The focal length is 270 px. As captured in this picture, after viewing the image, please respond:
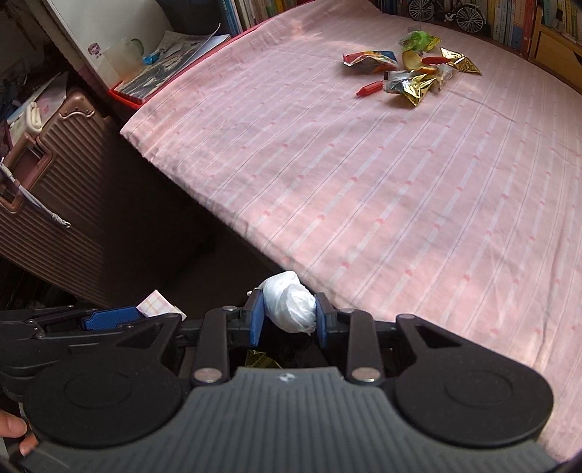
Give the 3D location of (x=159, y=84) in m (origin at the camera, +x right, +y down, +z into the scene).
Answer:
(-0.227, -0.259, 0.385)

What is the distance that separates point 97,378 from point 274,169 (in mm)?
253

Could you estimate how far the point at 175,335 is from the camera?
0.080m

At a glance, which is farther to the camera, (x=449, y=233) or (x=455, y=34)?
(x=455, y=34)

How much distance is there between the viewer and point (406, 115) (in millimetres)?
265

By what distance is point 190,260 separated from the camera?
3.431 feet

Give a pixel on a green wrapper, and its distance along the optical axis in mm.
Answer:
(418, 39), 259 mm

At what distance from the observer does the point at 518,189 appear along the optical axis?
19.5 cm

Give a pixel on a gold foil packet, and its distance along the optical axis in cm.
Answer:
[460,61], 27.1 cm

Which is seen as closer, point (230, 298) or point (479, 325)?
point (479, 325)

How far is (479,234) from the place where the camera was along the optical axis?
191 millimetres

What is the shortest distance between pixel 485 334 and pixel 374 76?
334mm

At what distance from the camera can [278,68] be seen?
0.377 meters

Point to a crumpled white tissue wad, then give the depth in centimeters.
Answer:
(288,305), 13.2 centimeters

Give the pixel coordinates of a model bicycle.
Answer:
(441, 12)

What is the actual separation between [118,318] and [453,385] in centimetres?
22.9

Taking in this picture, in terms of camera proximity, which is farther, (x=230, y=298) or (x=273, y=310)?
(x=230, y=298)

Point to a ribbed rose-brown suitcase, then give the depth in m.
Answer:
[61, 189], 0.493 m

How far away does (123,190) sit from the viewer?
644 millimetres

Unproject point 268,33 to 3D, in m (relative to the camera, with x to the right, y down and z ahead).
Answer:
(-0.038, -0.373, 0.407)

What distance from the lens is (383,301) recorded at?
191mm

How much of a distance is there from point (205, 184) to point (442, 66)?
0.348m
